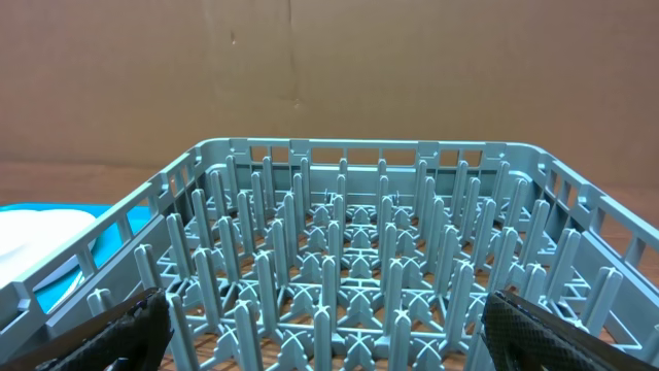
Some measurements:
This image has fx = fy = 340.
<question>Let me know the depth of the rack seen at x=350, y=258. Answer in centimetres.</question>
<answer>Roughly 37.5 centimetres from the viewpoint.</answer>
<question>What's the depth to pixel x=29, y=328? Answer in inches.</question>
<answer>I'd estimate 9.0 inches.</answer>
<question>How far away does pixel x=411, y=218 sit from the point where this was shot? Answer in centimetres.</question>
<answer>Roughly 46.8 centimetres from the viewpoint.</answer>
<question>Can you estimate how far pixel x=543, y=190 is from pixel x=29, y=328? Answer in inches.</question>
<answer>About 21.1 inches.</answer>
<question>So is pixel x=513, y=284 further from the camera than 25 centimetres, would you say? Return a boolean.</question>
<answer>True</answer>
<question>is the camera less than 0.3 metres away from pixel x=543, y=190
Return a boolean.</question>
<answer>False</answer>
